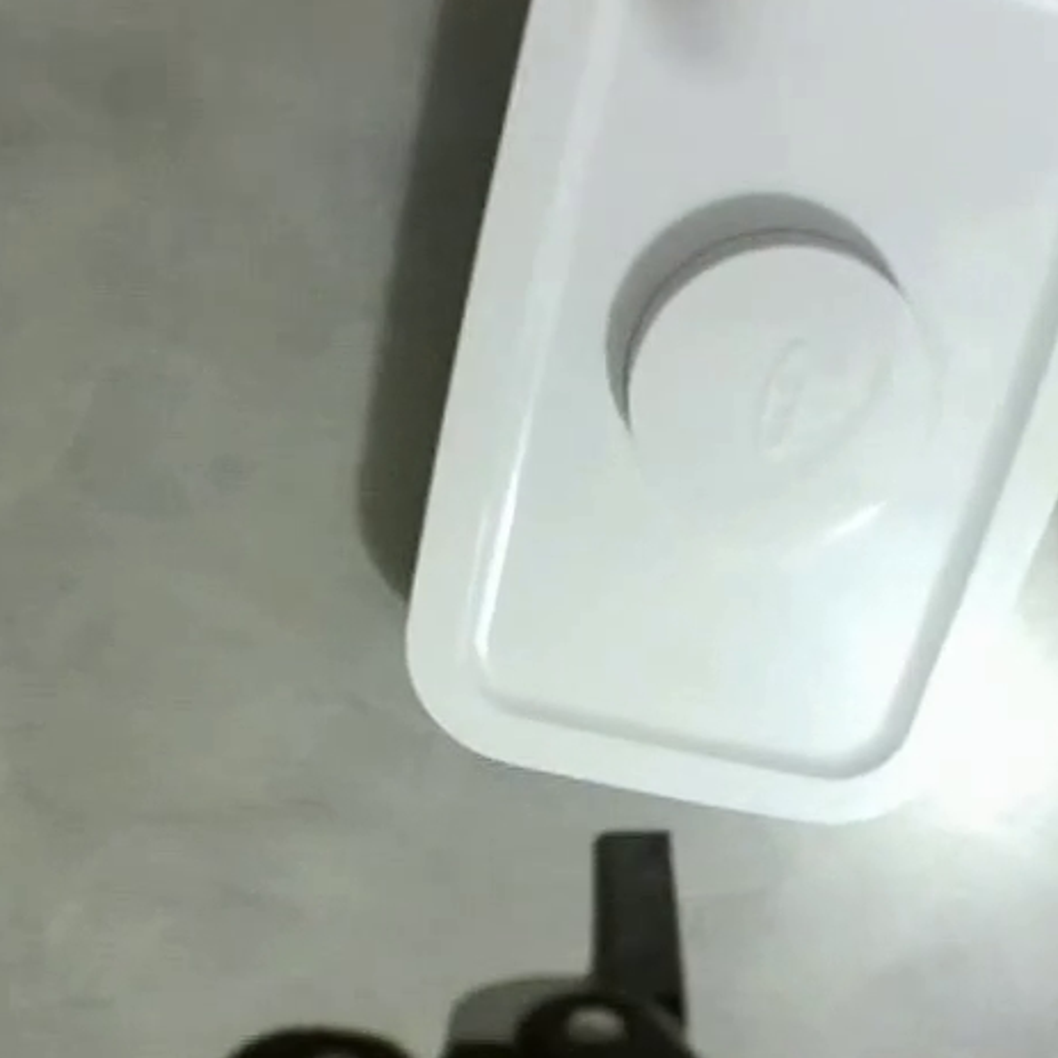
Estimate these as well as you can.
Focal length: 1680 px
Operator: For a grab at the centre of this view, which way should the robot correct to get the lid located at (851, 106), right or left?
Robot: Right
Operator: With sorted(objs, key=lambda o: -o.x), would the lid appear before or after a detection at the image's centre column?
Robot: Before
